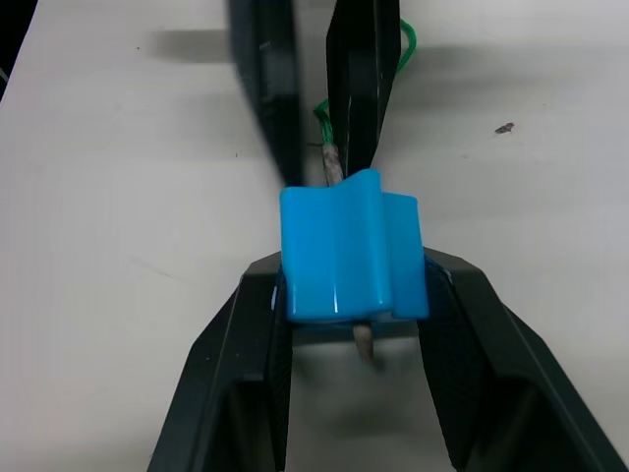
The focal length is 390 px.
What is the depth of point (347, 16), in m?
0.096
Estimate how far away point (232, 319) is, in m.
0.066
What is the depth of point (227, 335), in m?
0.064
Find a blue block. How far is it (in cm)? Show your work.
Location: (352, 258)
Edge pixels: (346, 179), (358, 320)
Span in pixels = √((358 - 346)² + (320 - 179)²) = 142 px
True span ≈ 2.9 cm
Depth = focal length × true span / span in pixels = 390 × 2.9 / 142 = 8.0 cm
